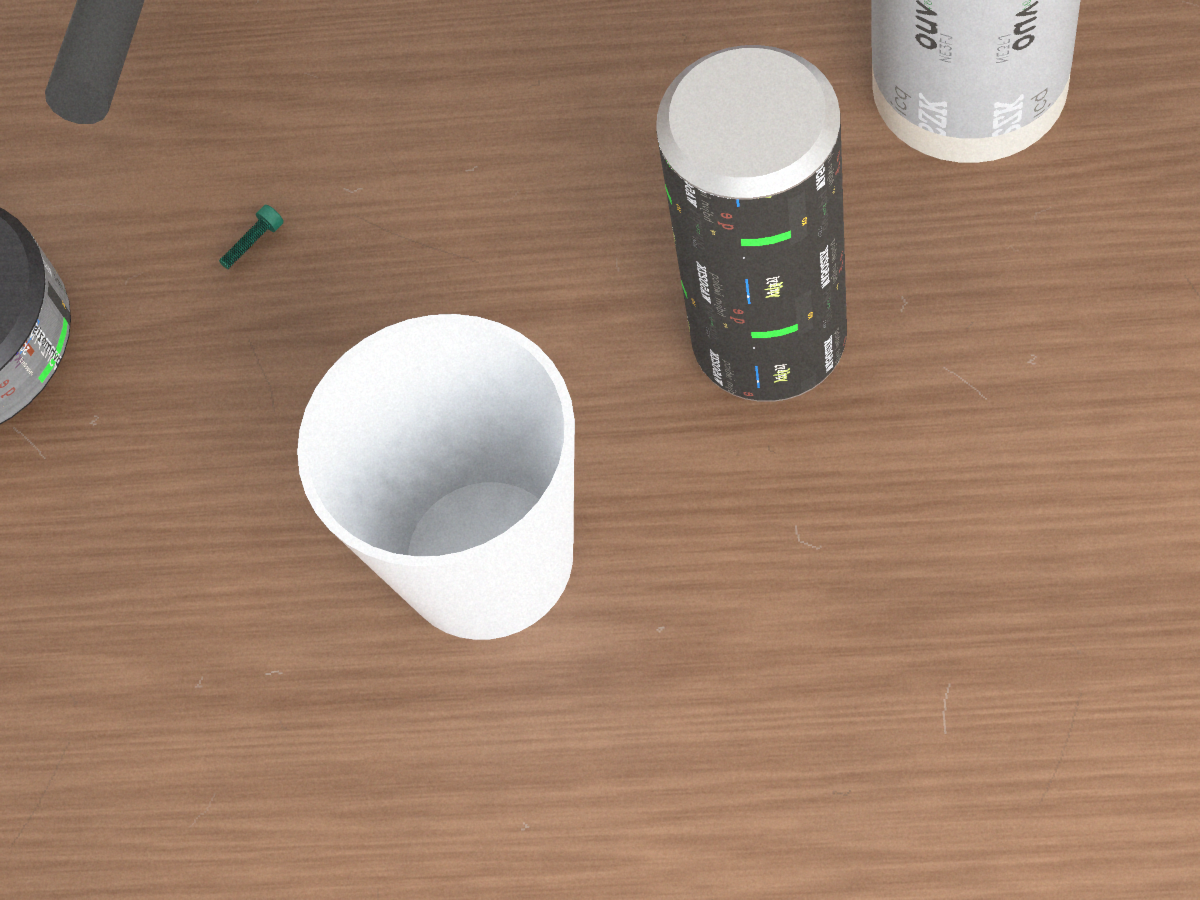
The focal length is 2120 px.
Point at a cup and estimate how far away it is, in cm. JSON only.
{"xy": [448, 469], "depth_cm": 70.0}
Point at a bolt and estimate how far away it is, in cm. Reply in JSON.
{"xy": [253, 234], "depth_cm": 76.2}
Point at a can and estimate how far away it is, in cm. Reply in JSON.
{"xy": [757, 218], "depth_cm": 60.8}
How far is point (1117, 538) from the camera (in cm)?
67.9
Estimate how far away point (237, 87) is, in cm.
80.1
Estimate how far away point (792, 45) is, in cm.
77.9
